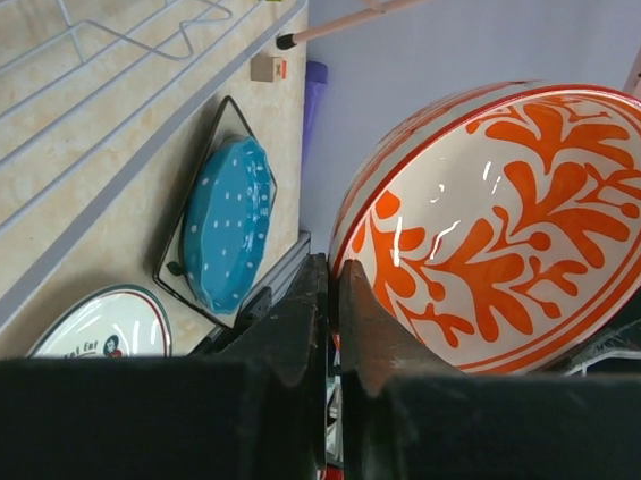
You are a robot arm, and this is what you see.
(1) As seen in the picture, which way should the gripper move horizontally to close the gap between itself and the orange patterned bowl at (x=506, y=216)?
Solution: right
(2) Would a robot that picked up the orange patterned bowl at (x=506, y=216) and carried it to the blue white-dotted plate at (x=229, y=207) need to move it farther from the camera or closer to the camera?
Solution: farther
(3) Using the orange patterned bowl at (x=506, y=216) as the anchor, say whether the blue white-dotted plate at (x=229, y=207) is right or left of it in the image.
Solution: left
